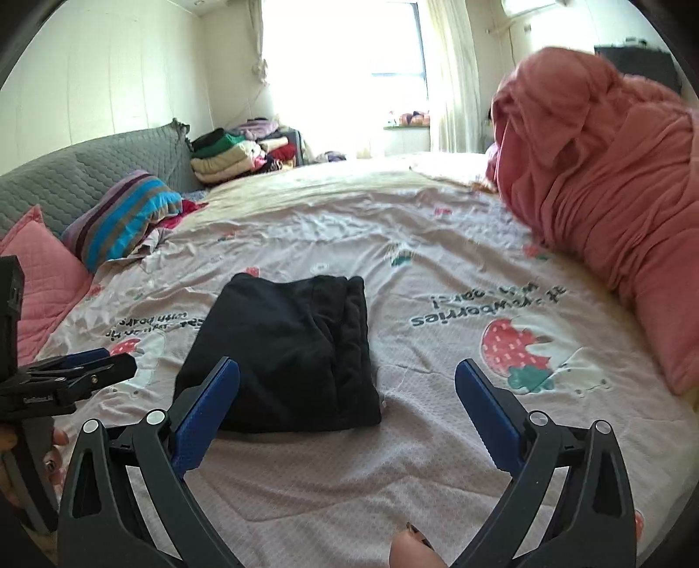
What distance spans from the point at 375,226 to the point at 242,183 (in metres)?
1.24

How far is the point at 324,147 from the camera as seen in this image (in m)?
2.52

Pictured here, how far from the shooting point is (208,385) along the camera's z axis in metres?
0.08

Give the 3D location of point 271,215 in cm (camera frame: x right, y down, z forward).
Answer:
(-22.1, -21.0, 74.5)

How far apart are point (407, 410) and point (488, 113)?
10.740ft

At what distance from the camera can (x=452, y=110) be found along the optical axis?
2205 mm

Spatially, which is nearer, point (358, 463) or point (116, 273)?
point (358, 463)

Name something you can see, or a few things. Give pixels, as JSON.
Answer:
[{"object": "grey quilted headboard cushion", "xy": [88, 175]}]

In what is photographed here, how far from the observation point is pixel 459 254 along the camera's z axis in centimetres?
44.9

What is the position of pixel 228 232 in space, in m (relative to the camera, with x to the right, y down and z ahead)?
(-0.336, -0.154, 0.697)

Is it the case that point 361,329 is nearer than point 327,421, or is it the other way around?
point 327,421

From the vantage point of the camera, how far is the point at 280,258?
21.07 inches

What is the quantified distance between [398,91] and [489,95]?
1060mm

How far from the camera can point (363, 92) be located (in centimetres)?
223.6

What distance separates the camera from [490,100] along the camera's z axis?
215.8cm

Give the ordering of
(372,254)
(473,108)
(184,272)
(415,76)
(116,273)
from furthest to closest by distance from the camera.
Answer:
(415,76), (473,108), (116,273), (184,272), (372,254)

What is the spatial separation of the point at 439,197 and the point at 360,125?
7.402ft

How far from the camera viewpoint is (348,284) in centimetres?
34.2
